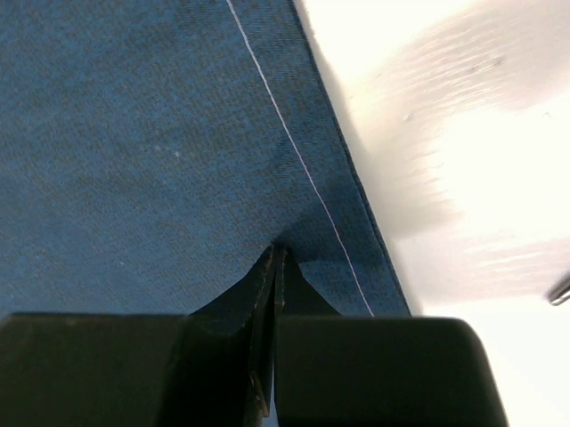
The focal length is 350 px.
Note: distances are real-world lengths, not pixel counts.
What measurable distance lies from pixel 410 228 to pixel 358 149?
38mm

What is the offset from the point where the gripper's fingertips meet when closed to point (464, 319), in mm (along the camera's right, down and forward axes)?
(81, 29, 3)

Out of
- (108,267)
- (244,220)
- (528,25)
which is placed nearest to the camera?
(528,25)

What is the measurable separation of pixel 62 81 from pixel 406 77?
0.392 ft

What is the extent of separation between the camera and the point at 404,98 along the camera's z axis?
11.0 cm

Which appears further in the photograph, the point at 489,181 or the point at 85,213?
the point at 85,213

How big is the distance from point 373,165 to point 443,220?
3.5 cm

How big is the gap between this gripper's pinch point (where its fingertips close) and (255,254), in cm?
1.0

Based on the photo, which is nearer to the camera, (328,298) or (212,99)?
(212,99)

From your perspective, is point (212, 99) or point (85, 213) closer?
point (212, 99)

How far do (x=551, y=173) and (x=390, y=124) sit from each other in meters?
0.057

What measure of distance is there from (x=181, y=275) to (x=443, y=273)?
117mm

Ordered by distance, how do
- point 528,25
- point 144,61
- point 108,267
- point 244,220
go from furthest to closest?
point 108,267
point 244,220
point 144,61
point 528,25

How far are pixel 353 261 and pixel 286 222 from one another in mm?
32

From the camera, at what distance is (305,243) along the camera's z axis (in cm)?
14.2

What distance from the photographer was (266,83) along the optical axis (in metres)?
0.114

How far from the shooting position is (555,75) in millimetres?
101

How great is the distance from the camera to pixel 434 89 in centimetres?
10.7

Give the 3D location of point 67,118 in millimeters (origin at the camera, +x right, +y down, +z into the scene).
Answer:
(-86, -35, 132)

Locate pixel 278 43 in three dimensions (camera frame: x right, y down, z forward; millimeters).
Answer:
(-5, -52, 107)

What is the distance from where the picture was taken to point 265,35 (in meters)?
0.106

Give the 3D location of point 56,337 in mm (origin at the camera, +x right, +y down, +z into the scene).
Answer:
(-22, 12, 32)

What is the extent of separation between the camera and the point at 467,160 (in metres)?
0.117

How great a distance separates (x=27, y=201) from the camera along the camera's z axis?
155mm

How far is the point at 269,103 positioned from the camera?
11.7 centimetres

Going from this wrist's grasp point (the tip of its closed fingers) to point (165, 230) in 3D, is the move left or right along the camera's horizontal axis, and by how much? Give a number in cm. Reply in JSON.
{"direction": "left", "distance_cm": 5.0}

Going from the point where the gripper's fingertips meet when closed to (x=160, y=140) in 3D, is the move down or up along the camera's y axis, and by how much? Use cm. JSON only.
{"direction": "up", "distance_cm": 4.5}
